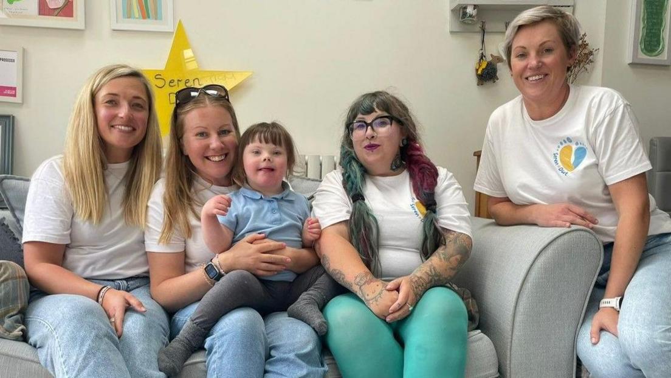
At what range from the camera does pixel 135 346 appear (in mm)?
1104

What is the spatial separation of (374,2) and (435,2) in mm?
302

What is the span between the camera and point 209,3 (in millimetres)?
2375

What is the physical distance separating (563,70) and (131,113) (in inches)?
48.7

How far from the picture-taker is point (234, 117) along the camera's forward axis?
1597 mm

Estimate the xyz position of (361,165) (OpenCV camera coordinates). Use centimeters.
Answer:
(8, -7, 152)

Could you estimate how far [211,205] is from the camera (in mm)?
1285

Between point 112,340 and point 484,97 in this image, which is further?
point 484,97

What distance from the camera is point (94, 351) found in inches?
40.4

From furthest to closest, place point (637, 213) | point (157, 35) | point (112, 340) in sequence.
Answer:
point (157, 35), point (637, 213), point (112, 340)

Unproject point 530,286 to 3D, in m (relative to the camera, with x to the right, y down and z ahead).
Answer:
(0.47, 0.24, 1.23)

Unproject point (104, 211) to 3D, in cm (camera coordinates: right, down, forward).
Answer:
(-64, 6, 141)

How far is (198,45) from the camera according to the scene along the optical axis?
238cm

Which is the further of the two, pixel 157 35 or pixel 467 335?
pixel 157 35

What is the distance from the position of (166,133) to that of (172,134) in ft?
2.96

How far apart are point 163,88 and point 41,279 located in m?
1.29

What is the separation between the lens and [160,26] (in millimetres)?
2342

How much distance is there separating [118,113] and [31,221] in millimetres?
363

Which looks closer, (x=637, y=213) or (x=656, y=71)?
(x=637, y=213)

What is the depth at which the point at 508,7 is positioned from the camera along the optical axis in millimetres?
2469

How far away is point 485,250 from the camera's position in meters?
1.45

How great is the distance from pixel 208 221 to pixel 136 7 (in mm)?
1487

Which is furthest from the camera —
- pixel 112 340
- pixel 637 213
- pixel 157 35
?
pixel 157 35
